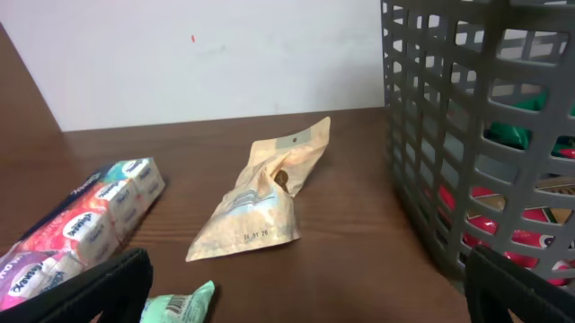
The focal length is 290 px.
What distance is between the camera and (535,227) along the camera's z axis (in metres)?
0.17

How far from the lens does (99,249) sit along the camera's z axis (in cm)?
29.8

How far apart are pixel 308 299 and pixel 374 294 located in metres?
0.06

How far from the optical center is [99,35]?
21.70 inches

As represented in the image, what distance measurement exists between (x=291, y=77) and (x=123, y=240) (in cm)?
41.5

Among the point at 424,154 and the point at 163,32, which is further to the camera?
the point at 163,32

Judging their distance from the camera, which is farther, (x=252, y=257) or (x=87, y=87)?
(x=87, y=87)

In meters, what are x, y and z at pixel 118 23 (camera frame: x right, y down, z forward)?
(-0.321, -0.259, 0.540)

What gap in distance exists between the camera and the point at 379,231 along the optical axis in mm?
325

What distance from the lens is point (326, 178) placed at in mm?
417

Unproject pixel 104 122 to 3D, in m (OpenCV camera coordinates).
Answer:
(-0.416, -0.089, 0.651)

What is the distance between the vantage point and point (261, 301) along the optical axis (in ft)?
0.87

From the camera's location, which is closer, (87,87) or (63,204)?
(63,204)

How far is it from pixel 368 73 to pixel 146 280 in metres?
0.57

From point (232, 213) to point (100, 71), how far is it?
0.49 meters

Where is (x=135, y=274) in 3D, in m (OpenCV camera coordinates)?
(-0.046, 0.034, 0.086)

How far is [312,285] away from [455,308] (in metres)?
0.12

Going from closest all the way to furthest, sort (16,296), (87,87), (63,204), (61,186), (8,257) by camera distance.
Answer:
(16,296) < (8,257) < (63,204) < (61,186) < (87,87)

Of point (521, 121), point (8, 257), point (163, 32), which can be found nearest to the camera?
point (521, 121)

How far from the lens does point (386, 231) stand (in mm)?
322

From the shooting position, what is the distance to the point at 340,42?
55.3cm

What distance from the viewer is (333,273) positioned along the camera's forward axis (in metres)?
0.28

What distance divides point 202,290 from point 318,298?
4.07 inches
